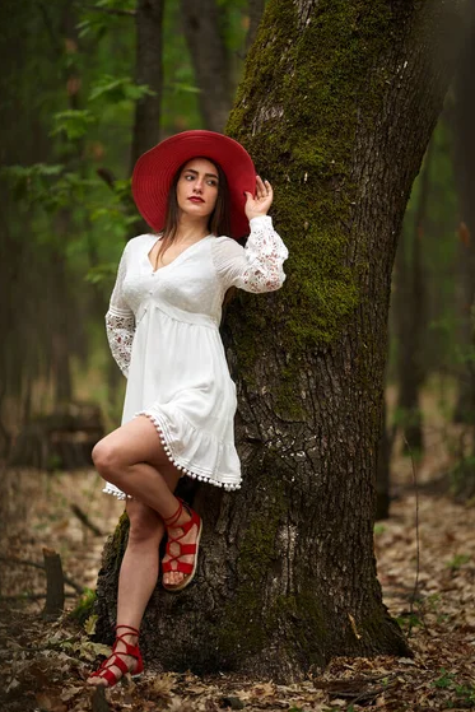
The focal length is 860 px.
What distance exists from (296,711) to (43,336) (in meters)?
13.1

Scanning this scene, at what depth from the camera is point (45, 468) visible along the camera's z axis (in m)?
10.2

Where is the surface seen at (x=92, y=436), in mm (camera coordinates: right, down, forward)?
(-1907, 1054, 11286)

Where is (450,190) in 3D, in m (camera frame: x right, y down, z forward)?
(4.14, -3.22, 16.80)

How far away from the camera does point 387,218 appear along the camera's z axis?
453 cm

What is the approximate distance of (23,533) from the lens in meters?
7.36

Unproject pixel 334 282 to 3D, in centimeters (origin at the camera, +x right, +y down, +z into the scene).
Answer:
(49, -38, 441)

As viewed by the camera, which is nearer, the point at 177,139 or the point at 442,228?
the point at 177,139

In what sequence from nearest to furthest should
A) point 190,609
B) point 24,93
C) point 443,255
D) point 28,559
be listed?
point 190,609 → point 28,559 → point 24,93 → point 443,255

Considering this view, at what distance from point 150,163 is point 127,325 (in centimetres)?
85

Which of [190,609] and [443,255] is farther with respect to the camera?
[443,255]

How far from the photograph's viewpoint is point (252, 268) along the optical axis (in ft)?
13.4

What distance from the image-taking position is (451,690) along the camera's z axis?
407 centimetres

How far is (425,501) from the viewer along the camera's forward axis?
9.43 meters

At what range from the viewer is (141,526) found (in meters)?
4.21

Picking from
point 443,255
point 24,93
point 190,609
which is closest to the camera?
point 190,609

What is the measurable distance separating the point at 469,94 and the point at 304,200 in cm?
725

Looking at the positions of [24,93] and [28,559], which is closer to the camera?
[28,559]

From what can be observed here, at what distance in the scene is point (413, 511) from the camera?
29.3ft

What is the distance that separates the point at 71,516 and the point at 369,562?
4.89 meters

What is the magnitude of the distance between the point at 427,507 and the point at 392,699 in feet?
17.3

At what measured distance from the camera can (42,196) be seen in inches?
278

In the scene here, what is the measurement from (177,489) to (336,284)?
1329mm
